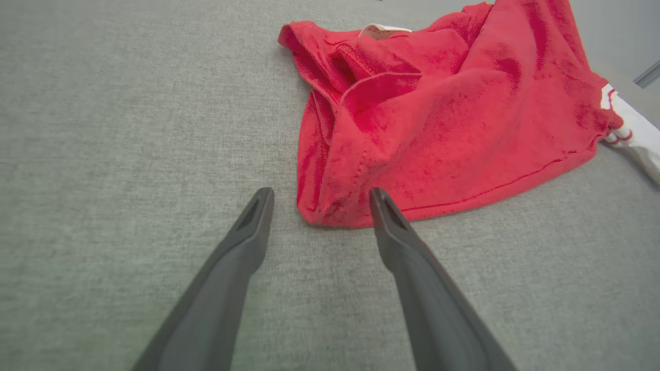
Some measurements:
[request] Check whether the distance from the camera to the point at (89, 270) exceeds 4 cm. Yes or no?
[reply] Yes
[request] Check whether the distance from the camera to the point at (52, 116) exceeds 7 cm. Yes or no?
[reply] Yes
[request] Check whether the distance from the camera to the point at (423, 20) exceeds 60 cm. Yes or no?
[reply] No
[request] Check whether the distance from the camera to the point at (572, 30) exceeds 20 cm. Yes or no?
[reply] Yes
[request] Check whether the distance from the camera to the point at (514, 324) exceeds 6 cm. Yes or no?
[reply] Yes
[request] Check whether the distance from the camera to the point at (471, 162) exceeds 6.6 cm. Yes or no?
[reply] Yes
